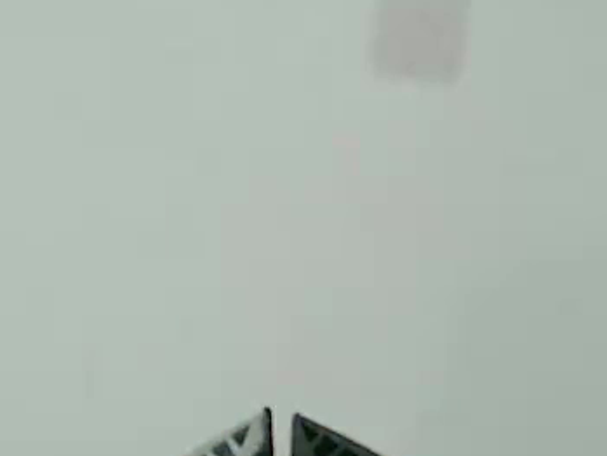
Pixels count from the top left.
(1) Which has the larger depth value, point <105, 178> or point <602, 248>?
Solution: point <602, 248>
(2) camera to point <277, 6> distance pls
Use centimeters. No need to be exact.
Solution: about 45 centimetres
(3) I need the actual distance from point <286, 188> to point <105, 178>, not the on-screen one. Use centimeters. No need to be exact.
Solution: about 10 centimetres
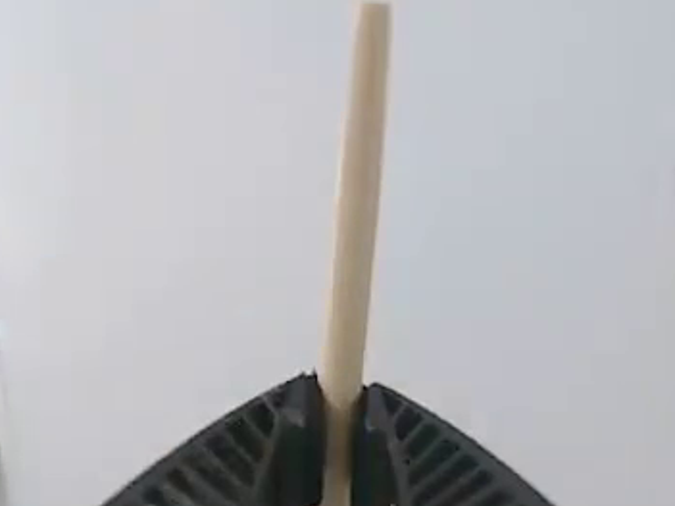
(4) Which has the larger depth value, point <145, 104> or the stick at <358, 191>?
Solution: point <145, 104>
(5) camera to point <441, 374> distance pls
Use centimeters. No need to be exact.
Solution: about 52 centimetres
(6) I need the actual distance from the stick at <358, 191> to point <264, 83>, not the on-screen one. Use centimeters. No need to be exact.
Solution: about 43 centimetres
